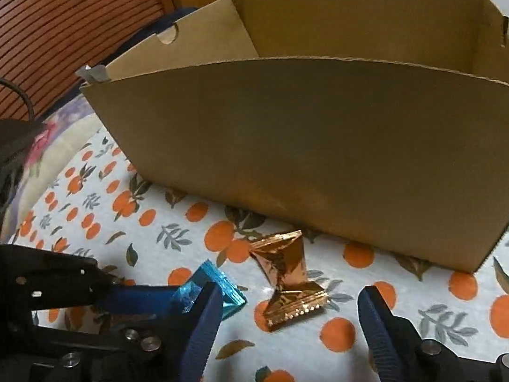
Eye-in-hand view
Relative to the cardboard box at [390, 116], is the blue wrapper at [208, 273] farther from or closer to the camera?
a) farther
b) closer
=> a) farther
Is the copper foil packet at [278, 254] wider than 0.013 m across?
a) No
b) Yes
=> b) Yes
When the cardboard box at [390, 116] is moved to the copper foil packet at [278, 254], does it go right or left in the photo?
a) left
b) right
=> a) left
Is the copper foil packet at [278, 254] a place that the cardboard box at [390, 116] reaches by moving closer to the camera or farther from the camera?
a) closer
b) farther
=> b) farther
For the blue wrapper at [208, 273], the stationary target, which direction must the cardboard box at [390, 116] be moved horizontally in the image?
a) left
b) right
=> a) left
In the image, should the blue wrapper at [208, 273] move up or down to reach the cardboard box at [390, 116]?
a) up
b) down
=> a) up
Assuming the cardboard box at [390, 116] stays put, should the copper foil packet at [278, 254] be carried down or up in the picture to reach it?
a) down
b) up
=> b) up
